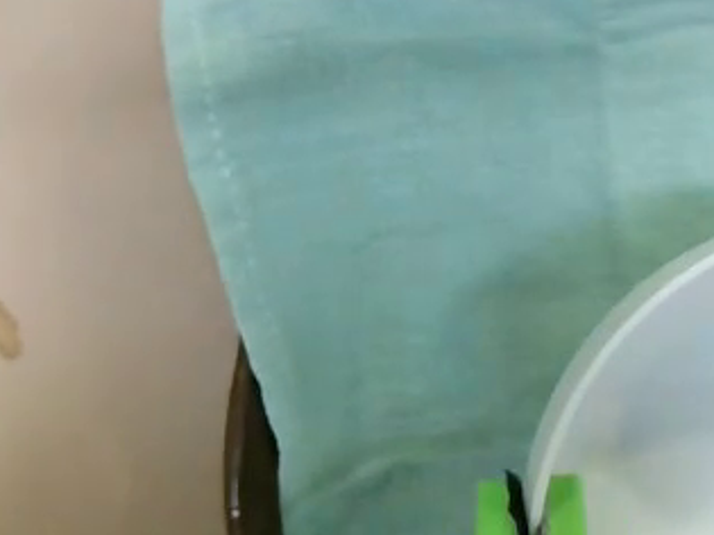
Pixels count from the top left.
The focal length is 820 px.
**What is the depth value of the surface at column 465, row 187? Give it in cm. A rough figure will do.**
19 cm

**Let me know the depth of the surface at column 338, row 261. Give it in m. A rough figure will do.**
0.19 m

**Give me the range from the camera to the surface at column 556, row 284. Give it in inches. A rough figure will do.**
8 in

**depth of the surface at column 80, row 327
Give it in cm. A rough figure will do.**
19 cm

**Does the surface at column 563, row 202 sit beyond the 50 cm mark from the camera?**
no

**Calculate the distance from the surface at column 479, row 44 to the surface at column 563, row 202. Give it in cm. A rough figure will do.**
4 cm

